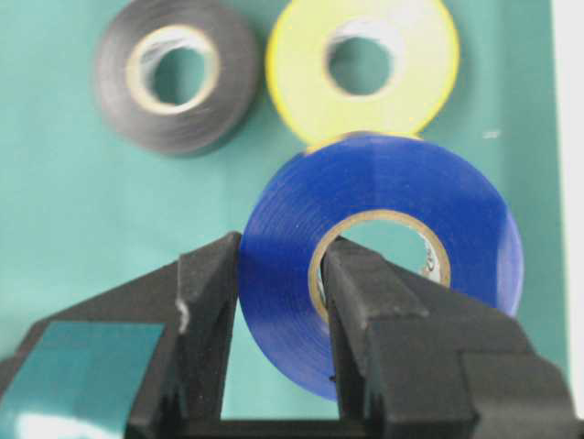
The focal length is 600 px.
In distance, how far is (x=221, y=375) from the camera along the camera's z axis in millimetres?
136

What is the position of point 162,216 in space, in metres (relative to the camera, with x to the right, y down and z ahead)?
(-0.058, -0.001, 0.265)

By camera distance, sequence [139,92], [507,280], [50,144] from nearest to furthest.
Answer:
[507,280], [139,92], [50,144]

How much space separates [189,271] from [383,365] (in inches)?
1.85

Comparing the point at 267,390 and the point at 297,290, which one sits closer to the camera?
the point at 297,290

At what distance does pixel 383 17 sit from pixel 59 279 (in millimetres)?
181

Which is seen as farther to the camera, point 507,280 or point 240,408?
point 240,408

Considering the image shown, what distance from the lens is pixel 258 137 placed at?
0.263 m

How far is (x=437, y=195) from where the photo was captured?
0.149 m

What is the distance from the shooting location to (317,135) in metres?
0.242

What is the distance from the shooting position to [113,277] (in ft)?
0.872

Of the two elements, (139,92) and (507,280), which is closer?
(507,280)

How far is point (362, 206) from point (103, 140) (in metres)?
0.159

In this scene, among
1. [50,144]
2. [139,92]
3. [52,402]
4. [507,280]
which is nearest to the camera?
[52,402]

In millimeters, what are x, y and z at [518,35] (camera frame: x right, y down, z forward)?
(96, -78, 253)

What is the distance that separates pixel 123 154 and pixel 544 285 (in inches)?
7.52

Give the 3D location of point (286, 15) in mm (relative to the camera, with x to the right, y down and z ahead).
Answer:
(-2, -83, 244)

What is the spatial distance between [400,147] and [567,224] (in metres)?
0.132

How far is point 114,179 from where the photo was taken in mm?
268

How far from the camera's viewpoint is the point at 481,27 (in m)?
0.255

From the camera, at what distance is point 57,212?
27.0cm

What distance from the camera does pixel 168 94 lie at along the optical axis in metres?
0.267

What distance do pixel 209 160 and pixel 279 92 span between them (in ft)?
0.151
